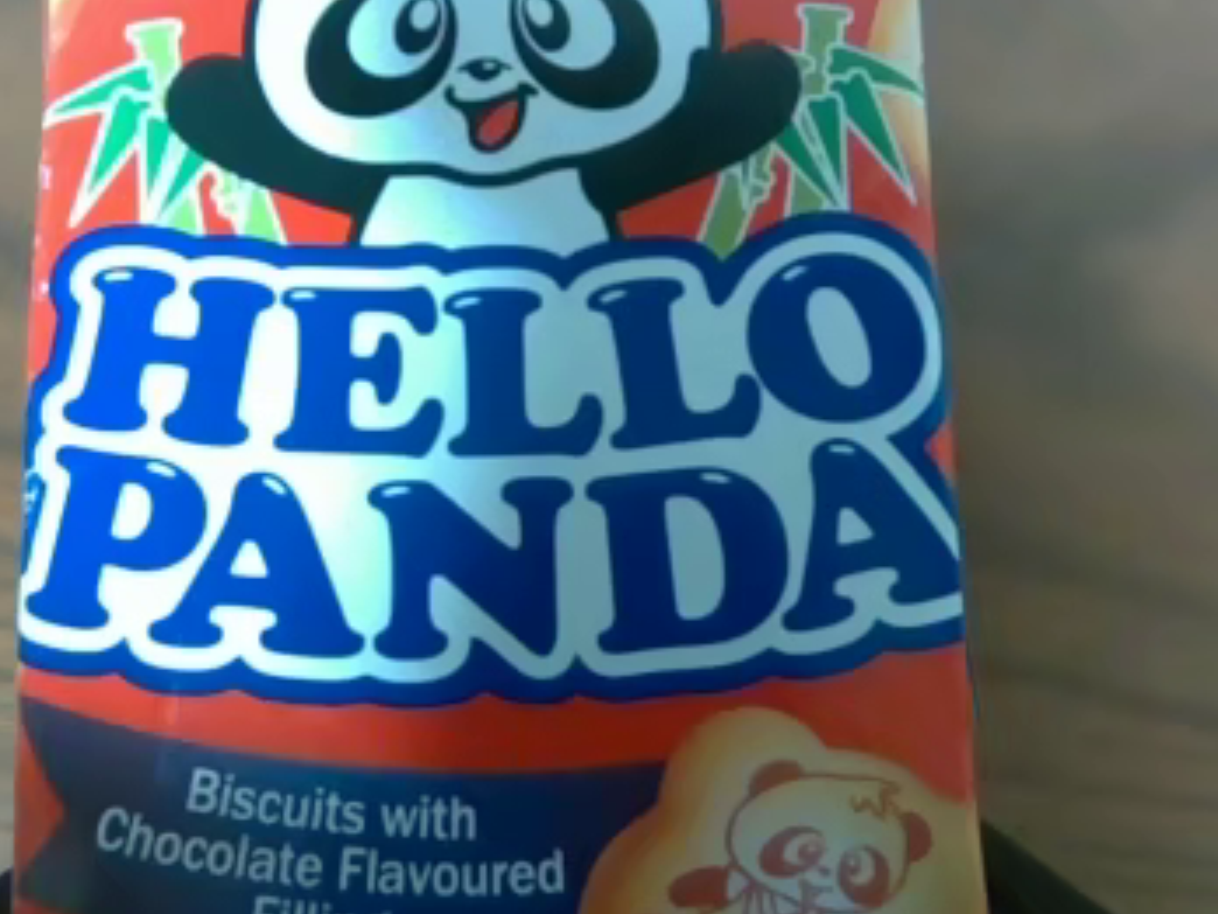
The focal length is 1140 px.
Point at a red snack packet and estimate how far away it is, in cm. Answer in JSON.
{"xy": [498, 793], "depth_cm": 6.4}
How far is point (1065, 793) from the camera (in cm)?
14.3
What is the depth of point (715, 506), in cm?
6.8
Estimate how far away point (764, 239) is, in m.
0.071
